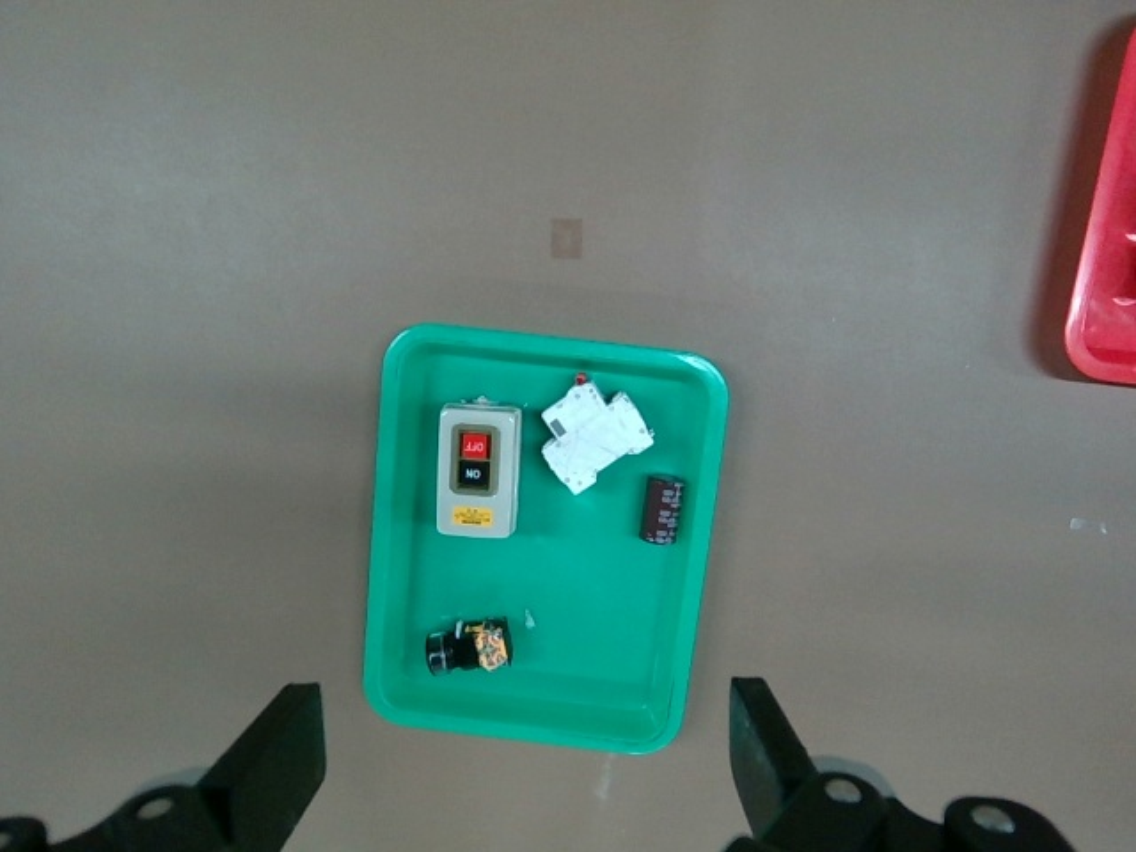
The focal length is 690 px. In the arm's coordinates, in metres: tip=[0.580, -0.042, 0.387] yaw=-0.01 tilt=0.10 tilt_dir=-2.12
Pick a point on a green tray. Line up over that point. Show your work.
Green tray: pixel (597, 678)
Where the gripper would land: (584, 434)
Offset right in the image ≈ 0.007 m
Offset up in the image ≈ -0.218 m
Image right, in the arm's axes = (cos(yaw), sin(yaw)) = (cos(-0.01), sin(-0.01)) = (1.000, -0.010)
Image up, in the arm's axes = (-sin(yaw), cos(yaw)) = (0.010, 1.000)
Move = offset right * image right + offset up * image up = 0.007 * (1.000, -0.010) + (-0.218) * (0.010, 1.000) = (0.005, -0.218) m
Goal = tip + move = (0.580, -0.042) + (0.005, -0.218) = (0.585, -0.260) m
Distance to move = sqrt(0.005^2 + (-0.218)^2) = 0.218 m
Lined up before the move (within 0.02 m)? 0.218 >= 0.02, so no
